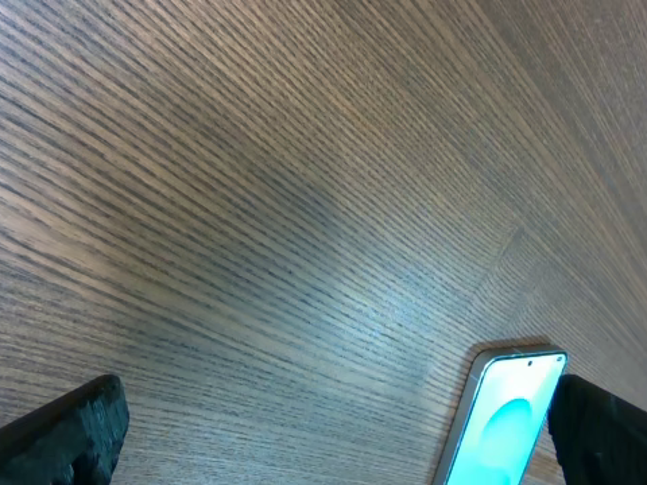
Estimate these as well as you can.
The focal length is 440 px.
point (310, 84) depth value - 0.13 m
point (31, 140) depth value - 0.10 m
point (380, 103) depth value - 0.14 m
